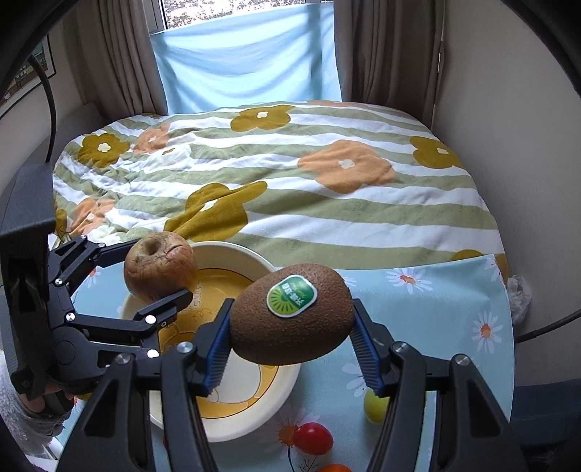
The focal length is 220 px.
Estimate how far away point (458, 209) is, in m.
0.465
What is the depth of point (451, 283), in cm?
22.6
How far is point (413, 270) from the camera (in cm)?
26.3
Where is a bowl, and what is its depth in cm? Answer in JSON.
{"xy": [251, 392], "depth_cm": 17.0}
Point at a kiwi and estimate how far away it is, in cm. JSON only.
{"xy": [297, 335], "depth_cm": 8.7}
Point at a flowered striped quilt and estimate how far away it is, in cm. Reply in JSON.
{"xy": [340, 186], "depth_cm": 55.8}
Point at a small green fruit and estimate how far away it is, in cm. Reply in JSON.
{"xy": [374, 405], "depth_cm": 13.2}
